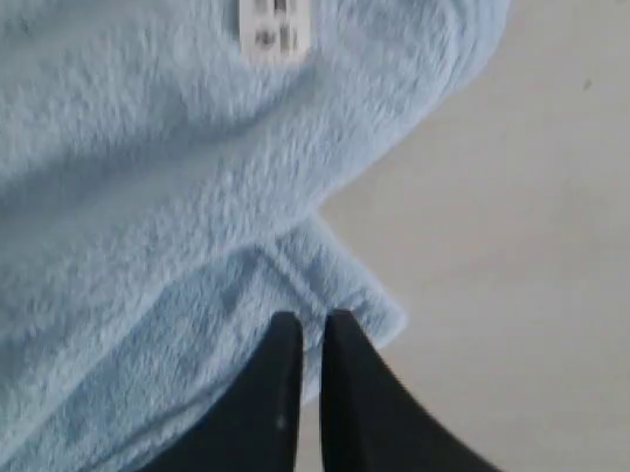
How far is the spot at pixel 618,78 from me, looking through this camera? Round it. It's about 19 cm away.
How far is the spot at pixel 374,462 from the spot at pixel 52,422? Round it. I get 17 cm.
What's the z-distance of the spot at pixel 573,191 from the camera? Round it. Around 19 cm.
From the camera's point of view, is the spot at pixel 61,333 more than 10 cm away? Write 1 for yes and 0 for no. 1
Estimate the distance from the camera to the spot at pixel 374,462. Round it. It's roughly 7 cm from the lens.
Give me the range from the camera to the spot at pixel 52,422. Round it. 20 cm, roughly.
How far does the camera sit from the spot at pixel 255,36? Round it. I'd estimate 18 cm.
